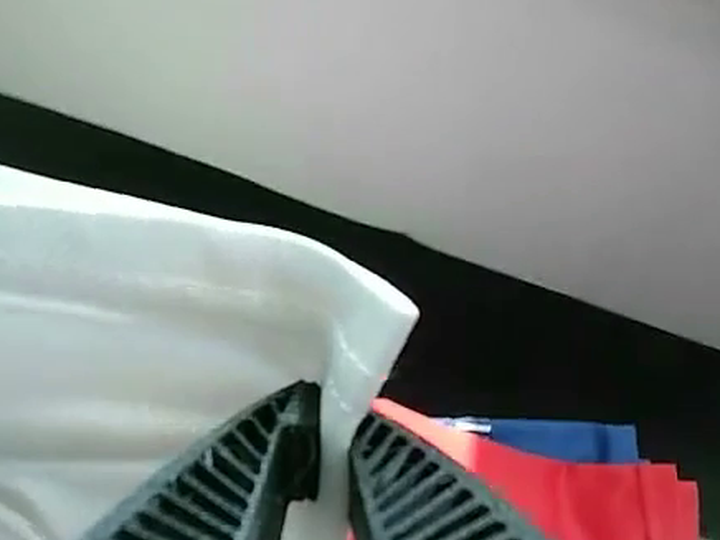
[request] How far away from the viewer does pixel 233,33 sit? (in centimeters)
[reply] roughly 45.5cm
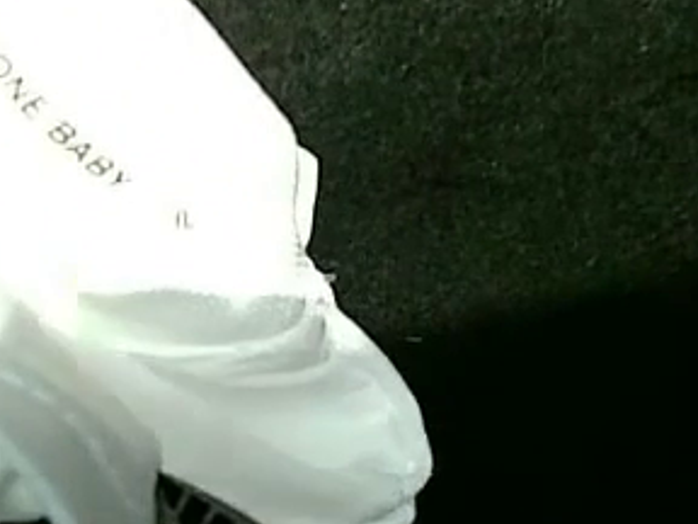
[request] How far away from the viewer does pixel 594,282 sit? (in centimeters)
[reply] roughly 17.1cm
